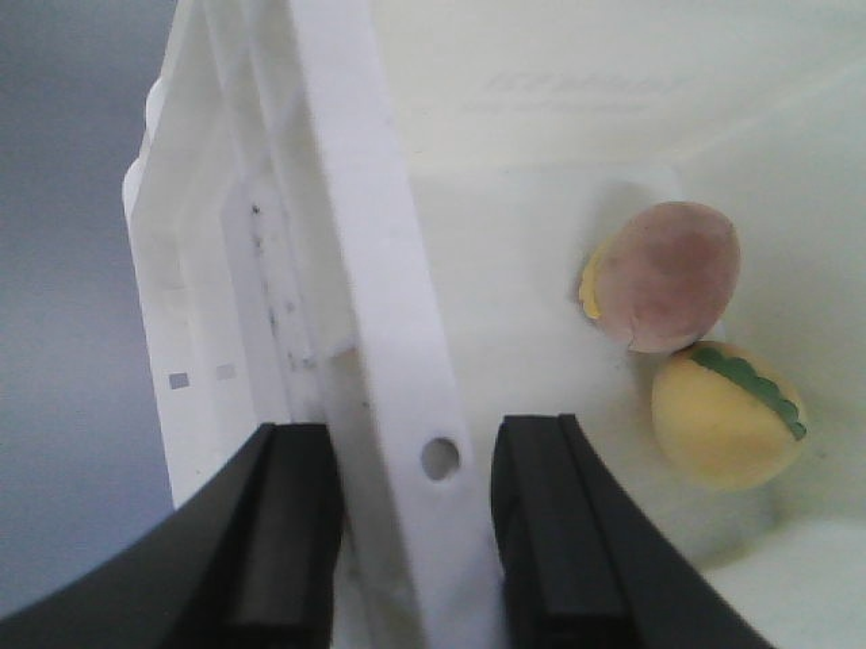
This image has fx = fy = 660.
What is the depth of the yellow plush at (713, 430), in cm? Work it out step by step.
Real span ≈ 6.5 cm
Edge pixels: (685, 471), (759, 367)
Span in pixels = sqrt((759 - 685)^2 + (471 - 367)^2) = 128 px
Depth = focal length * real span / span in pixels = 660 * 6.5 / 128 = 33.5 cm
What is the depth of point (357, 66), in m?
0.106
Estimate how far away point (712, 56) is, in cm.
32.4
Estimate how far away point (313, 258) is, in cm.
10.8
